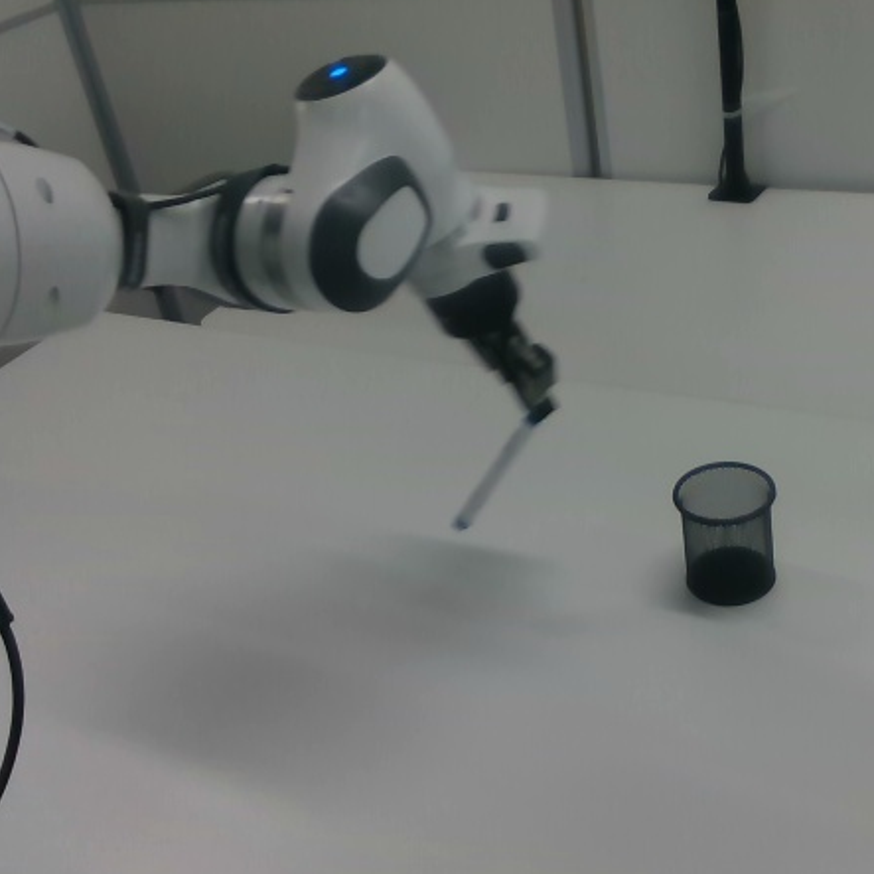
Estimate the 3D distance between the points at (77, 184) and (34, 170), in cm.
2.3
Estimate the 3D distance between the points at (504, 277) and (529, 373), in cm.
8.0
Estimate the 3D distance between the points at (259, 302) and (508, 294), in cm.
20.1
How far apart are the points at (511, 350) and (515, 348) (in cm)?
0.4
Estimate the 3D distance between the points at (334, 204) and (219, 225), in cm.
9.8
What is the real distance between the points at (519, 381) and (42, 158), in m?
0.467
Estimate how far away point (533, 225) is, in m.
0.898
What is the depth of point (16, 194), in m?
0.605
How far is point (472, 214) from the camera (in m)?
0.902
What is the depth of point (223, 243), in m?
0.835
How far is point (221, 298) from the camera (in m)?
0.882
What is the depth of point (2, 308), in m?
0.611
